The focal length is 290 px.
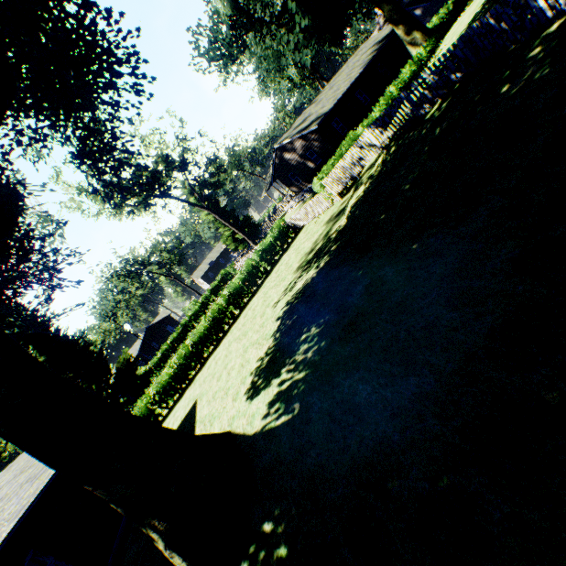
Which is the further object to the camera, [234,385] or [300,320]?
[234,385]

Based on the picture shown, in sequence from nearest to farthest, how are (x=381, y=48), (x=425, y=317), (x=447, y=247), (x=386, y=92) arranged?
(x=425, y=317) < (x=447, y=247) < (x=386, y=92) < (x=381, y=48)

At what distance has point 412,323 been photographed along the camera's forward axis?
5.96 m

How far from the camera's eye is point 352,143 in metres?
19.6

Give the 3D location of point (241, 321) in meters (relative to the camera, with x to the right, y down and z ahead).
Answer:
(-2.84, 2.69, 20.00)

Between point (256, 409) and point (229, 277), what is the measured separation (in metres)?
40.4

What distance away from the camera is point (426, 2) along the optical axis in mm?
41535

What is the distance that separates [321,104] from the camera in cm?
3069

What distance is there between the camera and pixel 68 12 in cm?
1057

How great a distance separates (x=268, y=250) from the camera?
79.4 ft

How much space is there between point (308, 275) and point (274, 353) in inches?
183

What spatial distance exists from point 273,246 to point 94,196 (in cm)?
2027

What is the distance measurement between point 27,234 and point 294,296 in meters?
14.1

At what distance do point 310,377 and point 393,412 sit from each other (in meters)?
3.16

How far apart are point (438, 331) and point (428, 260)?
7.55 feet

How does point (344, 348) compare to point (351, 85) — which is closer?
point (344, 348)

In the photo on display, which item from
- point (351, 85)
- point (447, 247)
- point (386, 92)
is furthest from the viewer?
point (351, 85)

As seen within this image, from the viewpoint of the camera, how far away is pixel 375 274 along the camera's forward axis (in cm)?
865

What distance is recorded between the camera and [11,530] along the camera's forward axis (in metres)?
8.11

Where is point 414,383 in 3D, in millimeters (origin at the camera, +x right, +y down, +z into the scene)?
(2223, 1704, 4959)

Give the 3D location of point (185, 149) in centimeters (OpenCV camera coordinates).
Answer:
(-1253, -1706, 3763)

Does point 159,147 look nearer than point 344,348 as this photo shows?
No

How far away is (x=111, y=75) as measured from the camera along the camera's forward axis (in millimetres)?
11270
